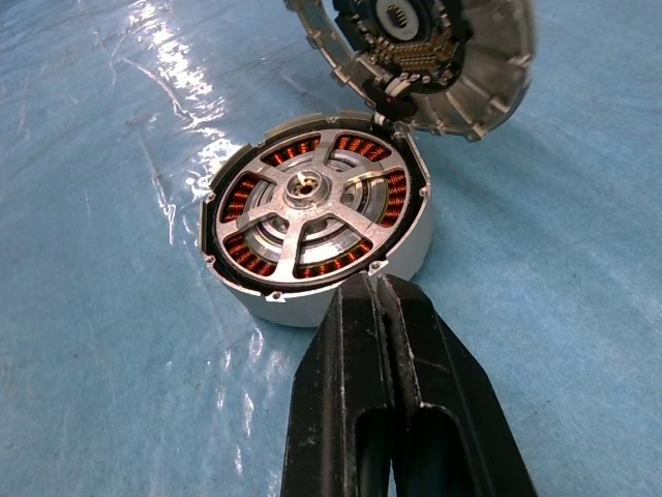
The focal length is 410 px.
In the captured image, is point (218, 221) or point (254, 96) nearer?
point (218, 221)

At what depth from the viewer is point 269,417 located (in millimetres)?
144

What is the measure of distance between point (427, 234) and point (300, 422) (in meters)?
0.10

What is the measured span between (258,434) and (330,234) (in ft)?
0.24

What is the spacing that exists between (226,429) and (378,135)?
128 millimetres

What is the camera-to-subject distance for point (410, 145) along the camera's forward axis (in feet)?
0.52

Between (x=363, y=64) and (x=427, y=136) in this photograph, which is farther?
(x=427, y=136)

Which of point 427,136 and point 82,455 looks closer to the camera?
point 82,455

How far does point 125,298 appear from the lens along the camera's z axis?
193 millimetres

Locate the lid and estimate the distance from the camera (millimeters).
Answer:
[429, 57], 144 millimeters

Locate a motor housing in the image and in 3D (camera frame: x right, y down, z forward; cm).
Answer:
[316,212], at (-0.4, -1.4, 15.3)

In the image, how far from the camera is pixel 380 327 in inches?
2.95

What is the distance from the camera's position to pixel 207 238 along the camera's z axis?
16.0 cm

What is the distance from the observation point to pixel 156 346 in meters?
0.17

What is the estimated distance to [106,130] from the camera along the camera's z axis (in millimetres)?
278

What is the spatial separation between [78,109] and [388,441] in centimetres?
34.1

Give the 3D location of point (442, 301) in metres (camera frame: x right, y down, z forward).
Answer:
(0.042, 0.019, 0.149)

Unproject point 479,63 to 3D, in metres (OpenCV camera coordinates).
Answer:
(0.049, -0.060, 0.130)

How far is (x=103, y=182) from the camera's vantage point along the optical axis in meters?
0.25
